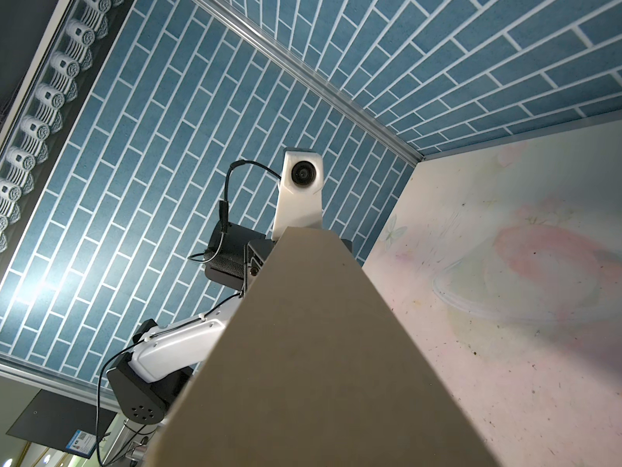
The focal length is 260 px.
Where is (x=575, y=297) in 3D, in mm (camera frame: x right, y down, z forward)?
(302, 68, 289)

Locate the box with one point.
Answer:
[321, 364]

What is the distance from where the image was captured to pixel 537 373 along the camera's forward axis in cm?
28.7

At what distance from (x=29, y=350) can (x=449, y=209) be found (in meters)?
1.114

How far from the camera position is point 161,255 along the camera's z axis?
745 millimetres

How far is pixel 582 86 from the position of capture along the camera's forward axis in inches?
14.52

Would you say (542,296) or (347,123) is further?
(347,123)

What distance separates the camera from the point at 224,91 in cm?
72.7

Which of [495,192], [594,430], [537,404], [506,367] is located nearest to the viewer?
[594,430]

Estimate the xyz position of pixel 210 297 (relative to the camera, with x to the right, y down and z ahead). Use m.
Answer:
(-0.296, 0.181, 0.780)

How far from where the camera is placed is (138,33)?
0.676m

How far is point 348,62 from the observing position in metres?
0.622

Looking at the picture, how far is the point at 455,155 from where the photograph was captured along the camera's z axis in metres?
0.636

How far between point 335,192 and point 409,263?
322 mm

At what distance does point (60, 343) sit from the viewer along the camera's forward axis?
2.372 ft

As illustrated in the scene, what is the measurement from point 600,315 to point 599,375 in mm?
57

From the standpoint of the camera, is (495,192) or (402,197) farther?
(402,197)

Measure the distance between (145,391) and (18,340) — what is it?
24.70 inches
